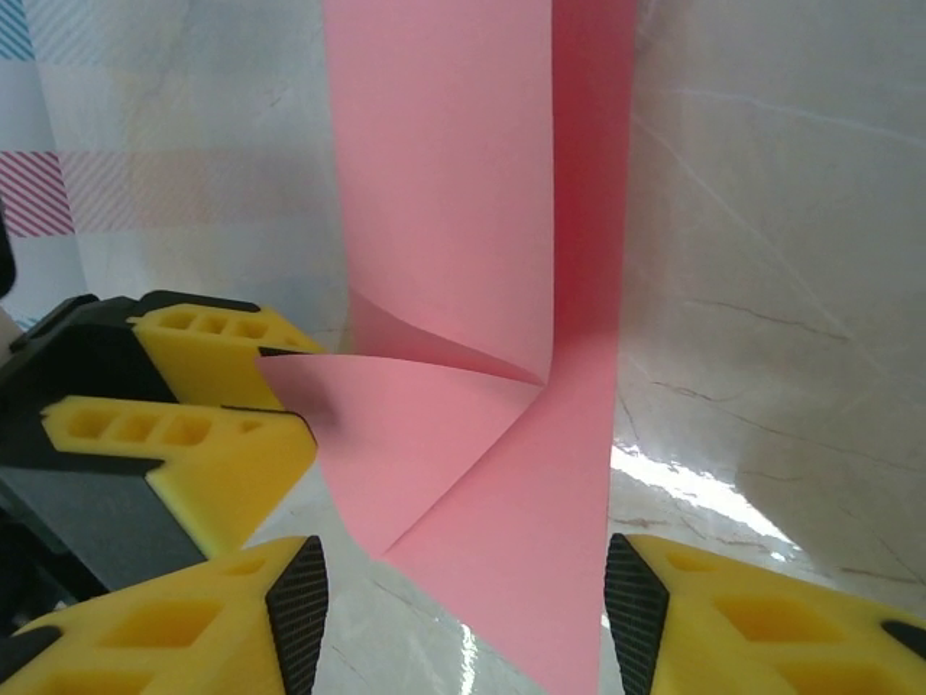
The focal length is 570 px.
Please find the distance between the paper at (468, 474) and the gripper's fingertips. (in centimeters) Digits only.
6.4
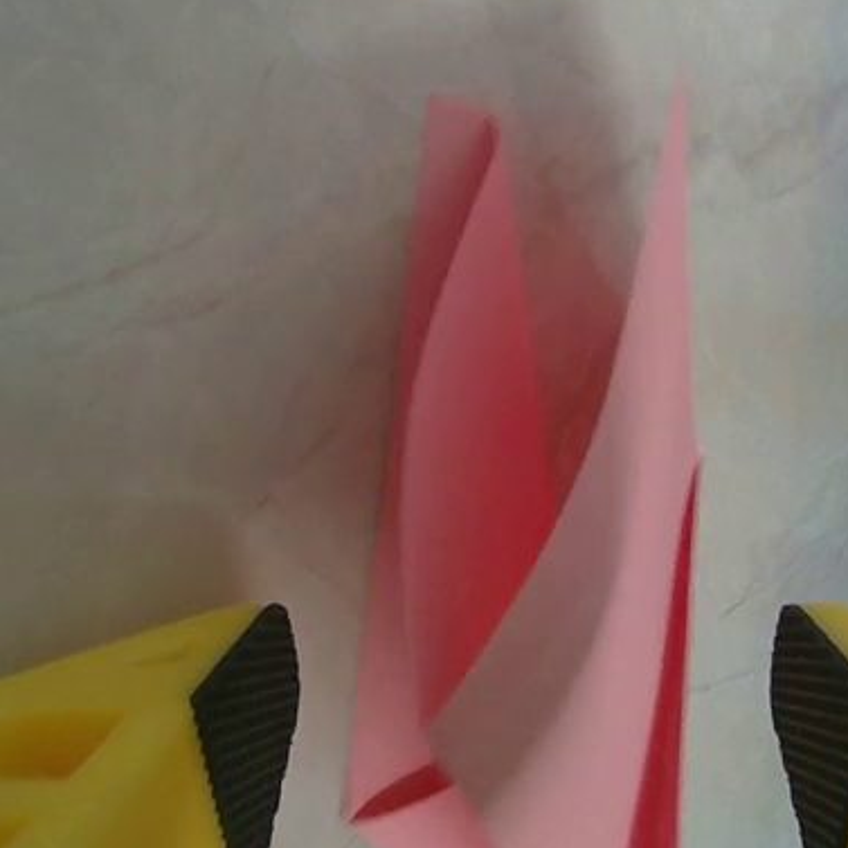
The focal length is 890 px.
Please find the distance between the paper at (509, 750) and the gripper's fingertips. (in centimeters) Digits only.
2.8
